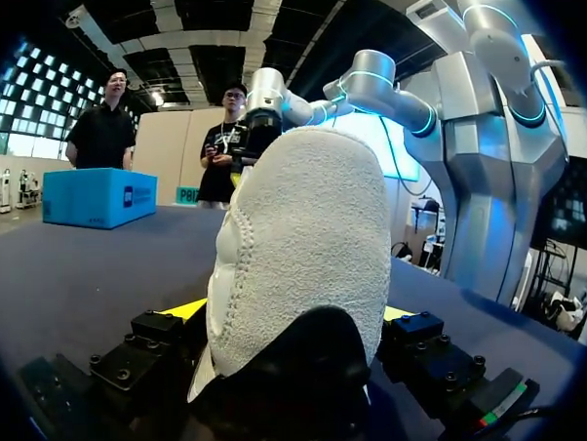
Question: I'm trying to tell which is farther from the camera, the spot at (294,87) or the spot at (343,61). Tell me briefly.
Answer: The spot at (294,87), by depth.

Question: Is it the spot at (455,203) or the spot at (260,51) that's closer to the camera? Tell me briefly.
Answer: Looks like the spot at (455,203).

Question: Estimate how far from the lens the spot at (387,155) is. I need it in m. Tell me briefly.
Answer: Its depth is about 1.89 m.

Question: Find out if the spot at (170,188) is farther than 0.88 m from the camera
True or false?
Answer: True.

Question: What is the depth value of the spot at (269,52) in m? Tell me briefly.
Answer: Maybe 3.70 m.

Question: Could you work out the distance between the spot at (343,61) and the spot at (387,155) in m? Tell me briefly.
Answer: I'd say 3.32 m.

